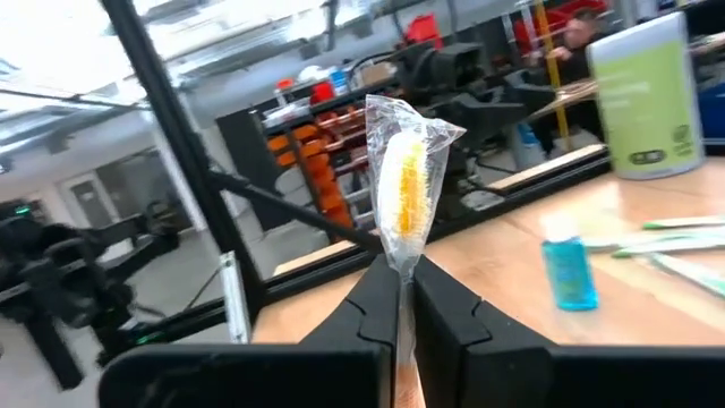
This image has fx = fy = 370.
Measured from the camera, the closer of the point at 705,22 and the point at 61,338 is the point at 61,338.
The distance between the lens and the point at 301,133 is 237 cm.
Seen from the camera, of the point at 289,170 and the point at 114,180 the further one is the point at 114,180.
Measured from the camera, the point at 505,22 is 359 cm away.
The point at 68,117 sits 399 cm from the camera.
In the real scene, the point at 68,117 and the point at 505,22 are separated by 473 cm, point to point.
